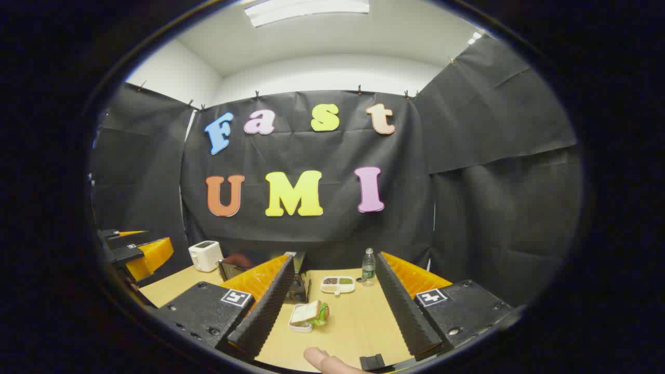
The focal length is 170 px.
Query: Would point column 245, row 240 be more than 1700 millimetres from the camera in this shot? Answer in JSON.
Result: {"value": false}
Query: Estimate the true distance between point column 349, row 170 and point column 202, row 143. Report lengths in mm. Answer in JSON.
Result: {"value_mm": 1189}
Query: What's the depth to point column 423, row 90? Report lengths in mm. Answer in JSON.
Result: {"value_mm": 905}
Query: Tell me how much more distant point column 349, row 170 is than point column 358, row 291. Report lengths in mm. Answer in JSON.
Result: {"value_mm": 400}
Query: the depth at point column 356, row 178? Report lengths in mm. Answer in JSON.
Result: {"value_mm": 1016}
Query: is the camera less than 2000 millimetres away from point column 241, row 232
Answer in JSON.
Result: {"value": true}
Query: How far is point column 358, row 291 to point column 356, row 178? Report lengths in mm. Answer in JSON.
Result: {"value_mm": 722}
